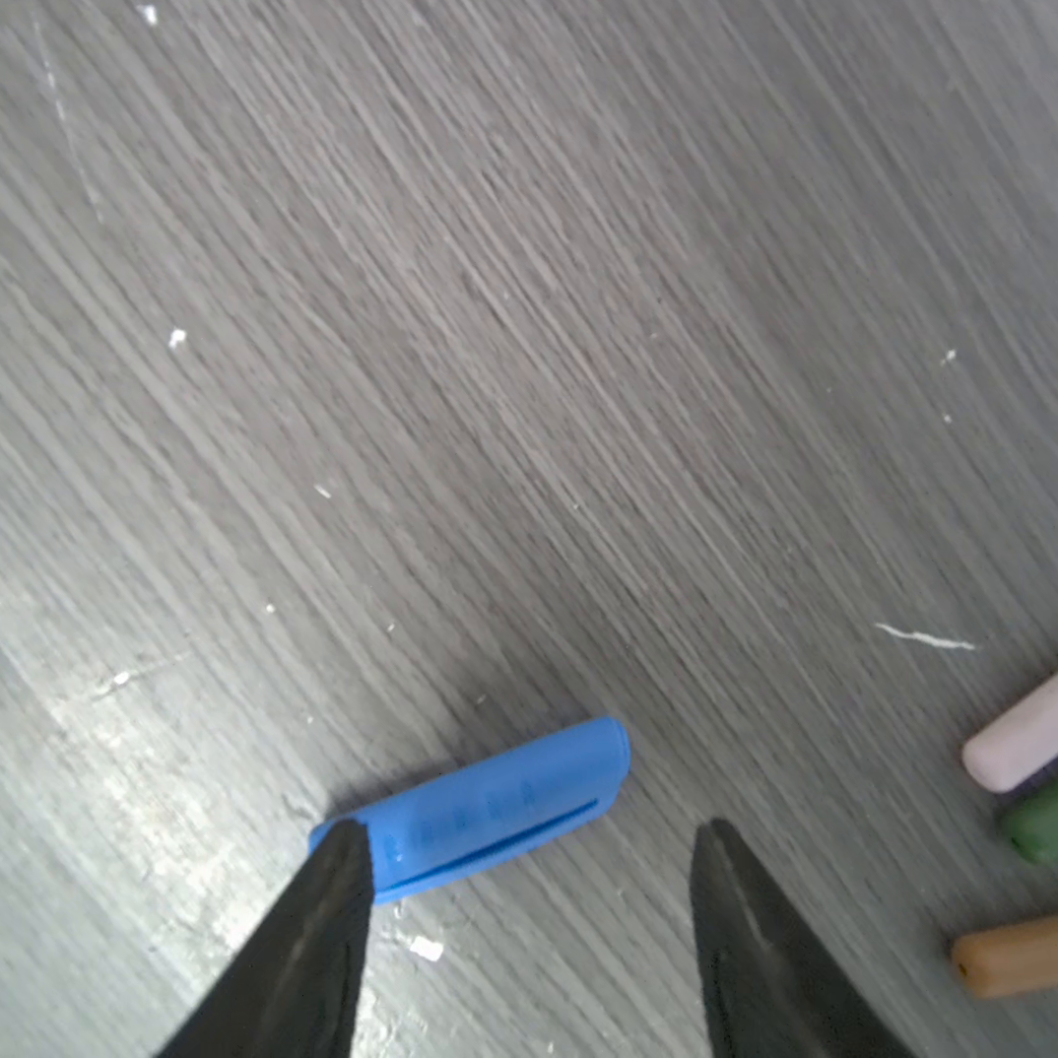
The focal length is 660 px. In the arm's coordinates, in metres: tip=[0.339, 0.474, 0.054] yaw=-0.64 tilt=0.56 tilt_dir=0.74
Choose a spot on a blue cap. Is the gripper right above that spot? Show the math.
Blue cap: pixel (483, 813)
Where the gripper would land: (513, 788)
Offset right in the image ≈ -0.005 m
Offset up in the image ≈ -0.004 m
Image right, in the arm's axes = (cos(yaw), sin(yaw)) = (cos(-0.64), sin(-0.64)) = (0.802, -0.597)
Image up, in the arm's axes = (-sin(yaw), cos(yaw)) = (0.597, 0.802)
Move = offset right * image right + offset up * image up = -0.005 * (0.802, -0.597) + (-0.004) * (0.597, 0.802) = (-0.006, 0.000) m
New position = tip + move = (0.339, 0.474) + (-0.006, 0.000) = (0.333, 0.474) m
Distance to move = sqrt((-0.006)^2 + 0.000^2) = 0.006 m
Lined up (within 0.02 m)? 0.006 < 0.02, so yes
